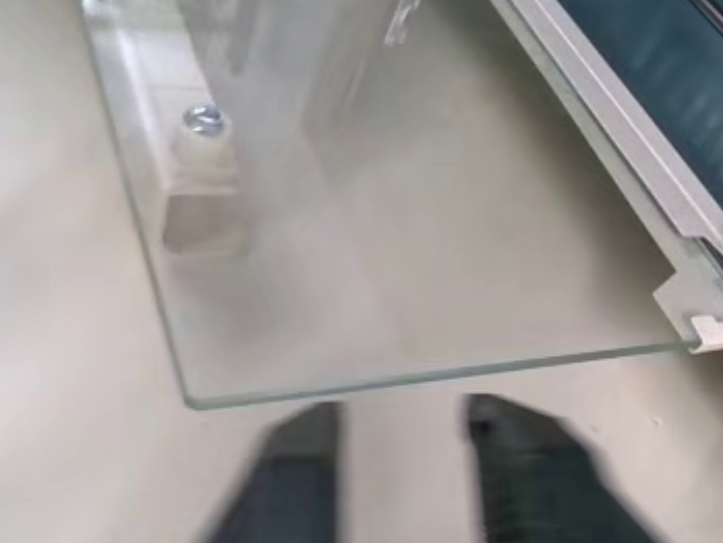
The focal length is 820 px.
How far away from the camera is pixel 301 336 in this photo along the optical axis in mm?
205

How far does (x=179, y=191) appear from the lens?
7.51 inches

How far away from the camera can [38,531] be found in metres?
0.151

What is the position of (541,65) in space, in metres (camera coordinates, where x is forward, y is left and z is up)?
(0.249, -0.054, 0.061)

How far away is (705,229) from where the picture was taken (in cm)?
21.6

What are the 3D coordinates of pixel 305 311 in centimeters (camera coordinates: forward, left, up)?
(21.2, 1.4, -1.1)

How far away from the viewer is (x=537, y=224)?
264 millimetres

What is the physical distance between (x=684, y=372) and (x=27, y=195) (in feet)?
0.623

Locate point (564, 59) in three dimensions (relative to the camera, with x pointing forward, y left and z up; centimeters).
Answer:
(24.2, -5.9, 6.1)

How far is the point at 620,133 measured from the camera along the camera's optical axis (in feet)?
0.758

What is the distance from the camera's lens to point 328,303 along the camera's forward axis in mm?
217

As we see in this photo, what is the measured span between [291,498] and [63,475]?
102 mm

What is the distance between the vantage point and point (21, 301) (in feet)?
0.625

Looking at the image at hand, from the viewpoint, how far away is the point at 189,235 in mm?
207
